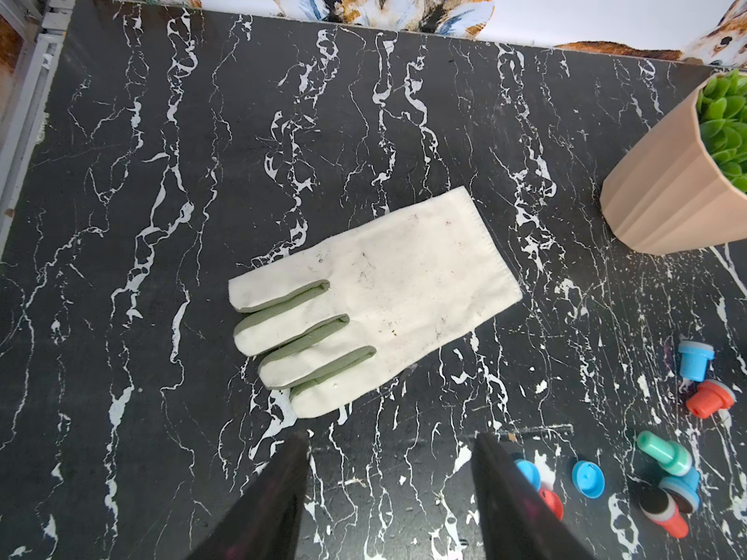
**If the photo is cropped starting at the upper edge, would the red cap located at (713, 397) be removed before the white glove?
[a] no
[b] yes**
a

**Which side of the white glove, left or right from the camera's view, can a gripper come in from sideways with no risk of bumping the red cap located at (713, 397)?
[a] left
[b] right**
a

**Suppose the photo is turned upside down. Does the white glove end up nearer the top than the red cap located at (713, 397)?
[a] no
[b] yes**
a

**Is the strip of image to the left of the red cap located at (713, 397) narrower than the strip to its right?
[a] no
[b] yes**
a

